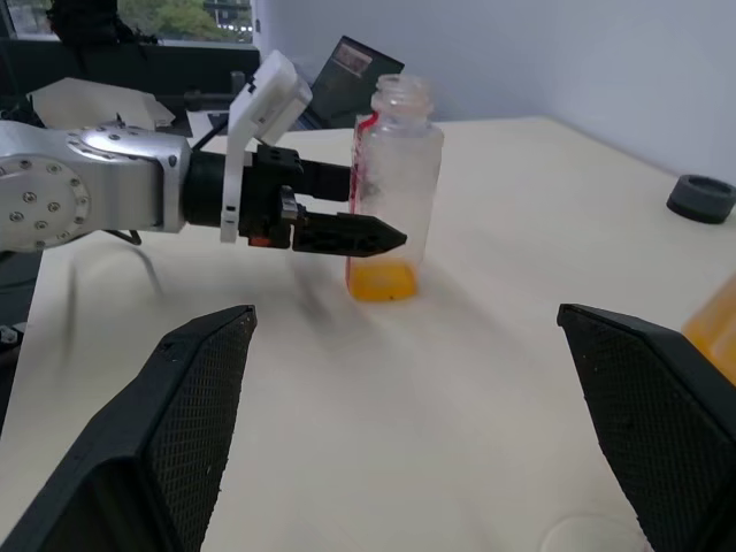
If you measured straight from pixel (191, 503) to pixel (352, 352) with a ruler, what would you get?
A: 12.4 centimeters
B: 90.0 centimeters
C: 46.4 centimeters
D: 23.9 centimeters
D
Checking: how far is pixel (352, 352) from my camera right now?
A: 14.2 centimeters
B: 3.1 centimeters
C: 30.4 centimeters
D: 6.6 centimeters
C
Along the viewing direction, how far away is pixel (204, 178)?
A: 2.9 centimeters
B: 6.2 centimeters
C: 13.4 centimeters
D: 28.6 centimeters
D
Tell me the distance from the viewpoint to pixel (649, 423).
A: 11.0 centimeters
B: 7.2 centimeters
B
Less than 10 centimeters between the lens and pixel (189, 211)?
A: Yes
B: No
B
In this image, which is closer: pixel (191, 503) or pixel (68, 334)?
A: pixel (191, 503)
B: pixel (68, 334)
A
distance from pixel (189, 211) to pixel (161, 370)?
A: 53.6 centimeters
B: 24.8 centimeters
B
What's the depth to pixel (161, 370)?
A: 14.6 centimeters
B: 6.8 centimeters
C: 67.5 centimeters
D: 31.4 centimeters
B
